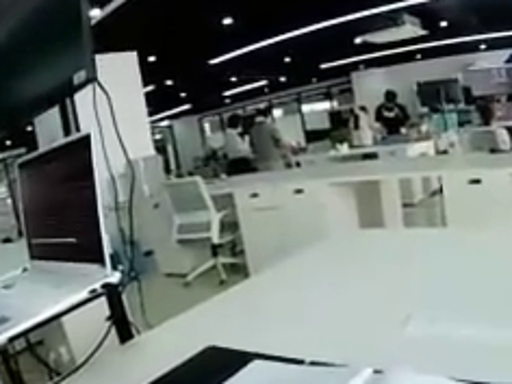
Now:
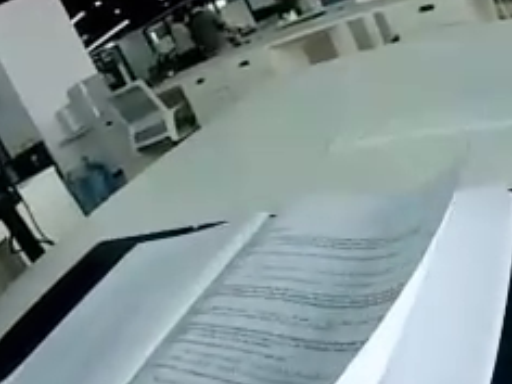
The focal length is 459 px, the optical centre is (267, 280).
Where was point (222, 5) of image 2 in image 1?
[278, 116]
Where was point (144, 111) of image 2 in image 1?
[193, 207]
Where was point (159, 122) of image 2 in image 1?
[205, 221]
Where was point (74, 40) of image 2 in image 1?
[142, 114]
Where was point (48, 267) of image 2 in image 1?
[157, 352]
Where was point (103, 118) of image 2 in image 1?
[151, 198]
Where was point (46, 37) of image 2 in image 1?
[119, 102]
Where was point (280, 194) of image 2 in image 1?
[372, 355]
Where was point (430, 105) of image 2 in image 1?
[478, 308]
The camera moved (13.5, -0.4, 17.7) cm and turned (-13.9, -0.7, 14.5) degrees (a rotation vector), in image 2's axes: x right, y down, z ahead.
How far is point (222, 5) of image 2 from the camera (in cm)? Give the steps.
In image 1: (278, 116)
Lens distortion: too large to triangulate
Depth ≈ 493.9 cm
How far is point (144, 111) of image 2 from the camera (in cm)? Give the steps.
In image 1: (193, 207)
Lens distortion: too large to triangulate
Depth ≈ 318.1 cm
